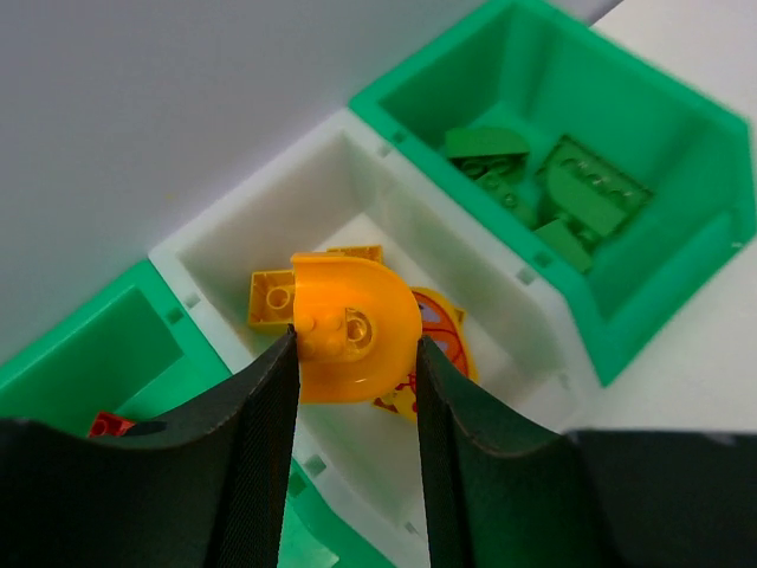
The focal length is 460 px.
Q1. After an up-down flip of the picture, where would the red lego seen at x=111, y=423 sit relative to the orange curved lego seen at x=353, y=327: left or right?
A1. Left.

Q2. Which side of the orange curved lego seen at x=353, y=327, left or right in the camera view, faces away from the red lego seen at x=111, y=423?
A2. Right.

